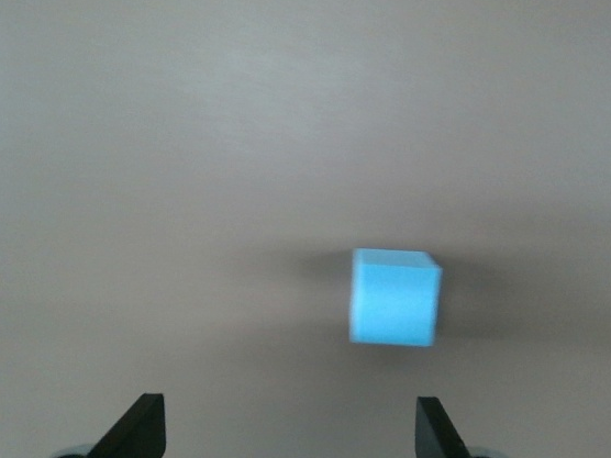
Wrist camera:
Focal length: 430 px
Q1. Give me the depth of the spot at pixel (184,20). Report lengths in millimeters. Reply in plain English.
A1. The spot at pixel (184,20) lies at roughly 343 mm from the camera.

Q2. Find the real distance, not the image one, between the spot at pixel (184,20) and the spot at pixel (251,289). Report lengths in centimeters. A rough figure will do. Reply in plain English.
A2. A string stretched from the spot at pixel (184,20) to the spot at pixel (251,289) would measure 23 cm.

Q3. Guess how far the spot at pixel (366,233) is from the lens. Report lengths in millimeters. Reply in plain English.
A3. The distance from the camera to the spot at pixel (366,233) is 364 mm.

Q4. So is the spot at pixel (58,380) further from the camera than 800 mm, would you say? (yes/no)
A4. no

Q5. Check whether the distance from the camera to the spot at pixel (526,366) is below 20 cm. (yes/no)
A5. no

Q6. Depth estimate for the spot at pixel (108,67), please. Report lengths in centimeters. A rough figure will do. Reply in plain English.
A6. The spot at pixel (108,67) lies at roughly 36 cm from the camera.

